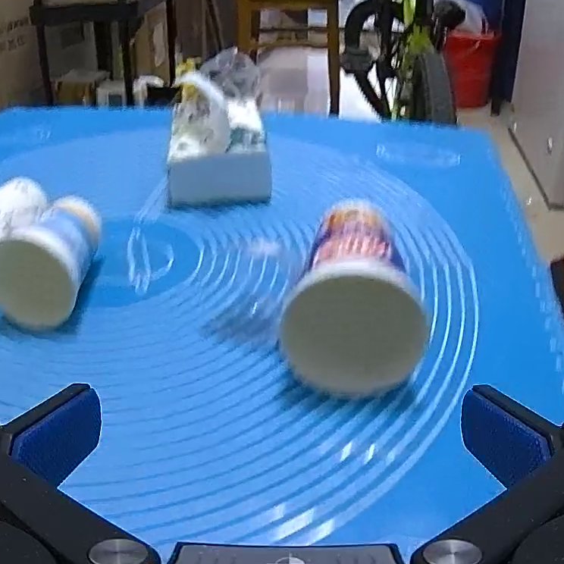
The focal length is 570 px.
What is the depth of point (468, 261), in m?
0.42
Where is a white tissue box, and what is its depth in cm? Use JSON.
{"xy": [238, 173], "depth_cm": 47.3}
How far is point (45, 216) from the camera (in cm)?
35.5
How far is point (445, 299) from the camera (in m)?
0.38
